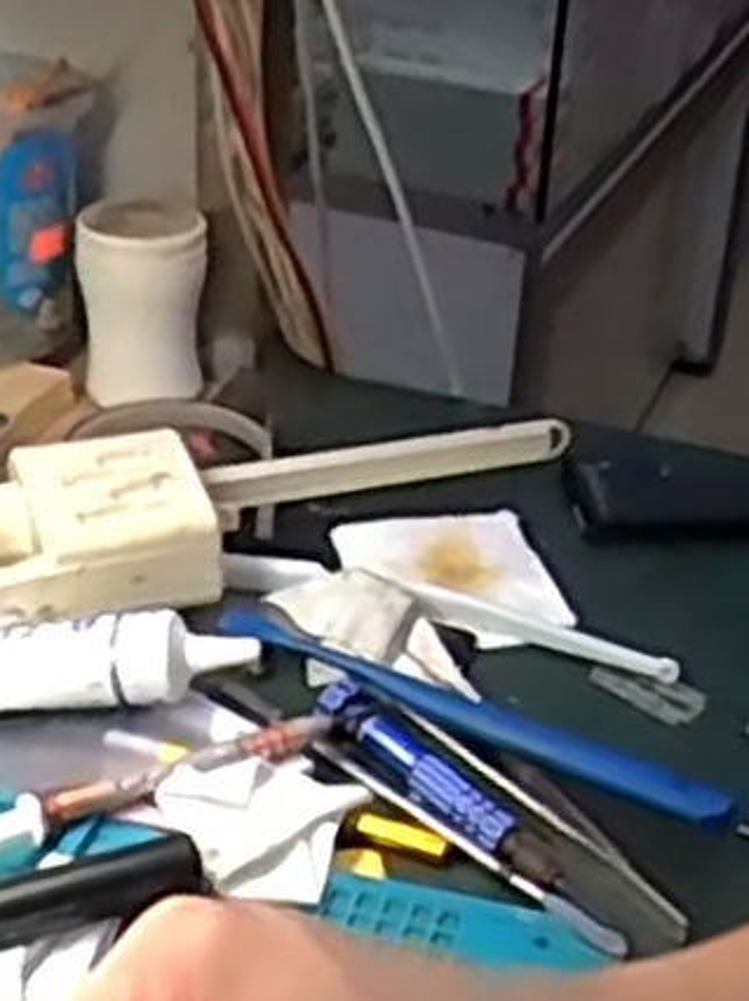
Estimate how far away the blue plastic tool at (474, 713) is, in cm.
52.6
